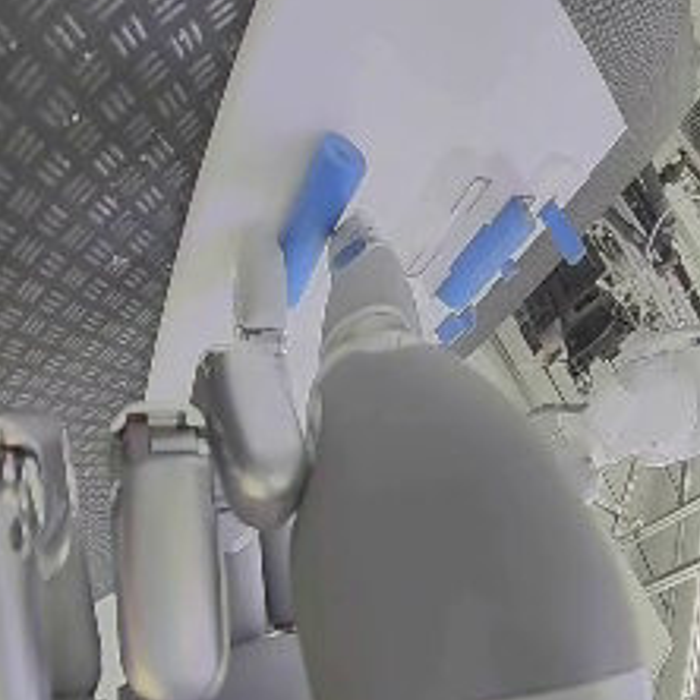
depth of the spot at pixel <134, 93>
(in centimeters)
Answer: 7.6 centimeters
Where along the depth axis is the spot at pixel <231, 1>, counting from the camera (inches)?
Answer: 3.0 inches
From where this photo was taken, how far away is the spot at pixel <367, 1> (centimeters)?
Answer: 9.3 centimeters
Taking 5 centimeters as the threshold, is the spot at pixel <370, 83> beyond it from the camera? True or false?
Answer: true
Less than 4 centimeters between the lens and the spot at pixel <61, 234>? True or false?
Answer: false
